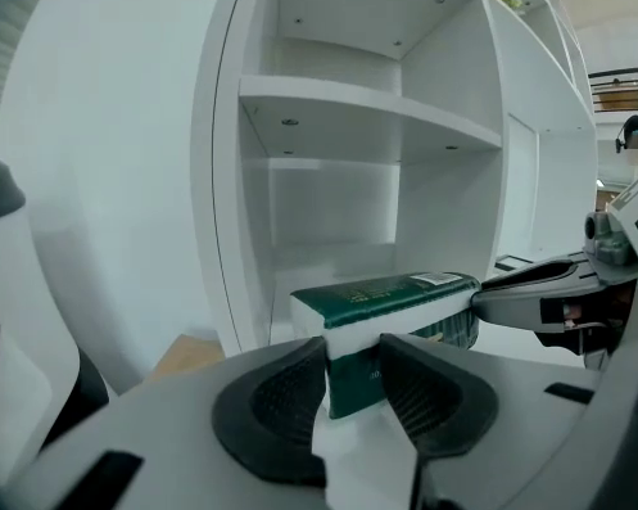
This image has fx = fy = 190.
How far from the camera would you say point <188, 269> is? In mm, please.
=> 345
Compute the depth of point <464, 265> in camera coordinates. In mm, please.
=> 215
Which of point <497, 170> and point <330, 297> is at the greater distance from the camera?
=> point <497, 170>
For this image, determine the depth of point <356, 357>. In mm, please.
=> 99
